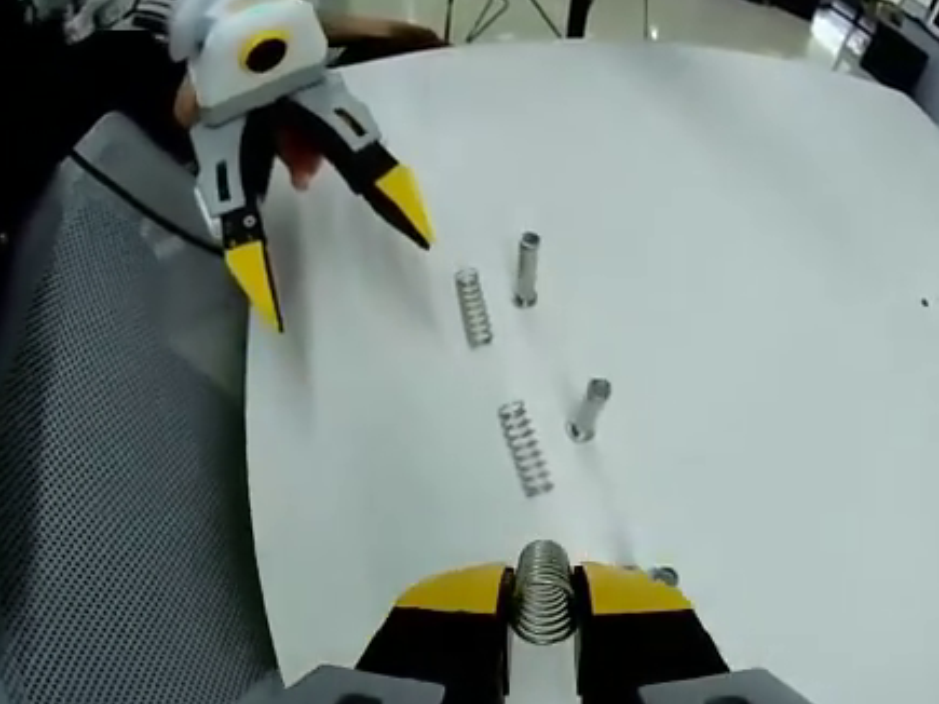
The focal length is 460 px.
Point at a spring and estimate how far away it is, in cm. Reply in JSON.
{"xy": [525, 452], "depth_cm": 25.2}
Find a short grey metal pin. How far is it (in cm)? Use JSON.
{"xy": [599, 391], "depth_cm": 20.7}
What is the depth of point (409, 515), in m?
0.233
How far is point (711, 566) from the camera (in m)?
0.224
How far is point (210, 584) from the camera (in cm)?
20.2
